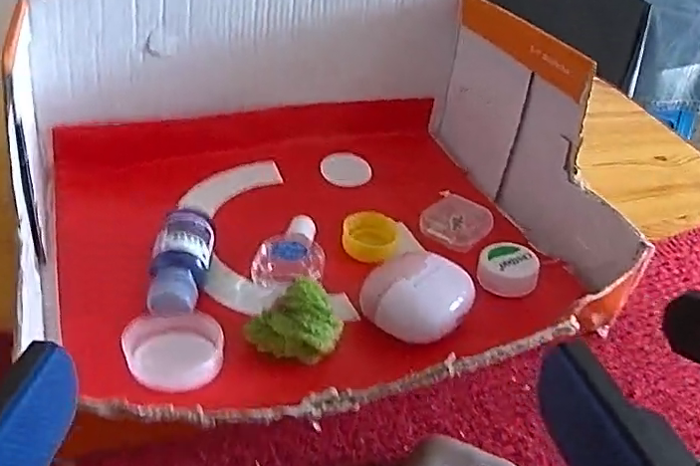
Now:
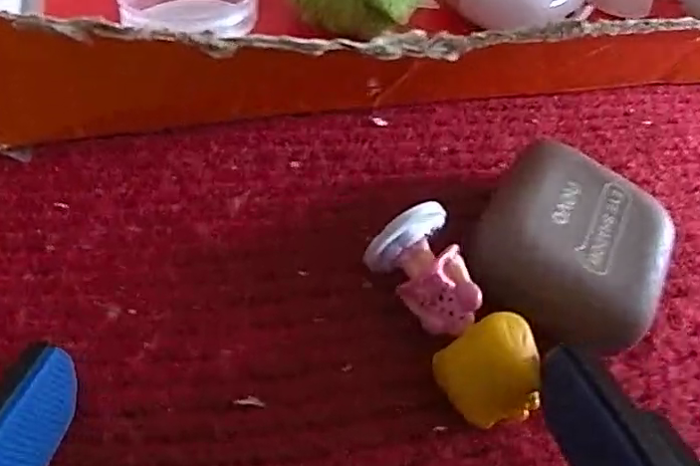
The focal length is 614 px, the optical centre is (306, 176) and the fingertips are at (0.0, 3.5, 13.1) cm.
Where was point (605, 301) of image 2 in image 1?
out of view
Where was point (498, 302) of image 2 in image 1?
out of view
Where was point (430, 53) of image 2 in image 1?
[342, 410]
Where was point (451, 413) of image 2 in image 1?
out of view
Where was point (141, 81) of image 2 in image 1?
[152, 431]
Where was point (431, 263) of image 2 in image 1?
out of view
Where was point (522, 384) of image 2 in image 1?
out of view
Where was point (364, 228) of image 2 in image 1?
out of view
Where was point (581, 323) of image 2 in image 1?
out of view
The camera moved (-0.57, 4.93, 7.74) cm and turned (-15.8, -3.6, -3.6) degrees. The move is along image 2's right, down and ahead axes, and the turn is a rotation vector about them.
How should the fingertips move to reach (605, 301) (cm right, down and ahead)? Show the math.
Match in image 1: out of view, so can't triangulate
Depth by eye ≈ 12.1 cm
Right of the camera ≈ 6.6 cm
Down from the camera ≈ 2.7 cm
Offset = (right, down, depth) - fingertips = (6.6, 2.7, 12.1) - (0.0, 3.5, 13.1) = (6.6, -0.8, -1.0) cm
Between the fingers? no
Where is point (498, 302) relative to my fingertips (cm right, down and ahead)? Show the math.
Match in image 1: out of view, so can't triangulate
Depth by eye ≈ 13.1 cm
Right of the camera ≈ 4.3 cm
Down from the camera ≈ 2.8 cm
Offset = (right, down, depth) - fingertips = (4.3, 2.8, 13.1) - (0.0, 3.5, 13.1) = (4.3, -0.7, 0.0) cm
Between the fingers? maybe
